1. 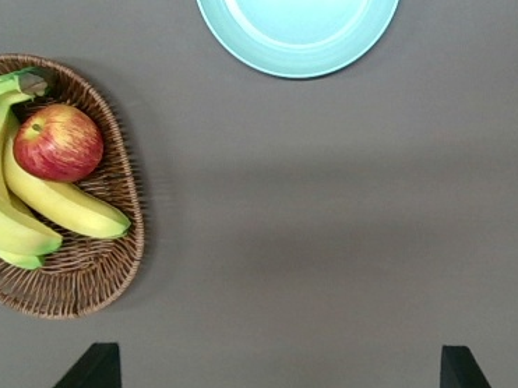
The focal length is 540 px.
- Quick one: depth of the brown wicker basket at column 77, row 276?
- 61.1 cm
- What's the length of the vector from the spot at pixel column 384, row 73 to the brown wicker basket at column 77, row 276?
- 39.0 cm
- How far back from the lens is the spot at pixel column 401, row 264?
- 57.5 cm
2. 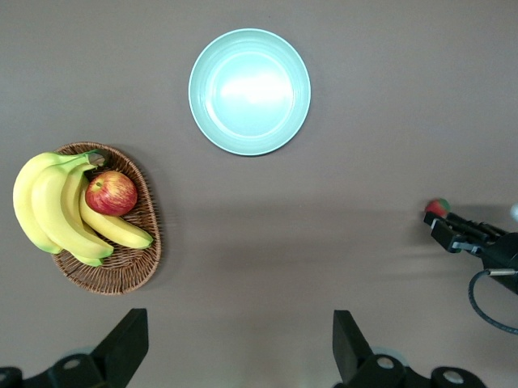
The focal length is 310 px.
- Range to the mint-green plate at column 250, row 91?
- 52.0 cm
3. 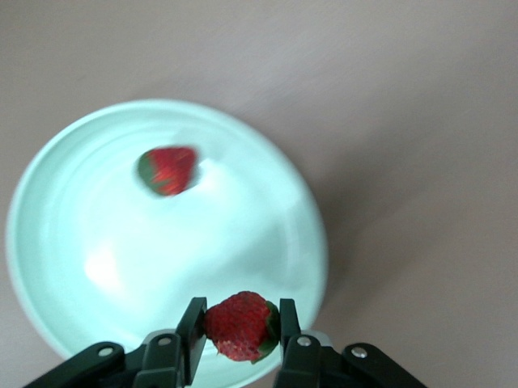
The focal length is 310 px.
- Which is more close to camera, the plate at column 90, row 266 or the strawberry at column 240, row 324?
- The strawberry
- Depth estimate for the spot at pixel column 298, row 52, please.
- 18.9 cm
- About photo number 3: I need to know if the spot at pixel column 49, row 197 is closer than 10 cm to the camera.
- No
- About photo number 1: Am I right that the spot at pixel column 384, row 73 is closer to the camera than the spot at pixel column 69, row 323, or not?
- Yes
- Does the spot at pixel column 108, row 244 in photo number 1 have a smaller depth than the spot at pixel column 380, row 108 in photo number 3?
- No
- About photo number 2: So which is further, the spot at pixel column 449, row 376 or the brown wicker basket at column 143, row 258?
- The brown wicker basket at column 143, row 258
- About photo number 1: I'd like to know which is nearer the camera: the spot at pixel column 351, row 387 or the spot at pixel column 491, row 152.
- The spot at pixel column 491, row 152
